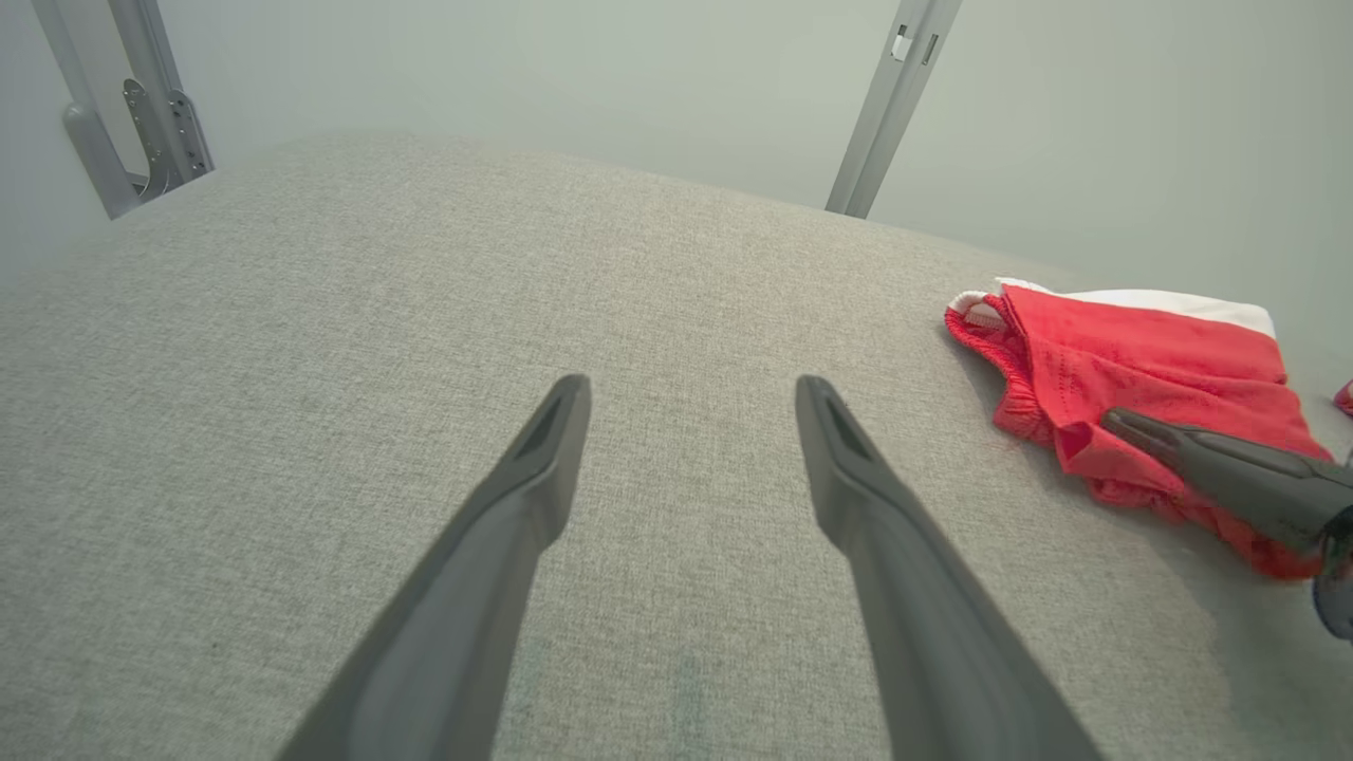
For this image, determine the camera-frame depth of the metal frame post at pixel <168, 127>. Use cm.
74.6 cm.
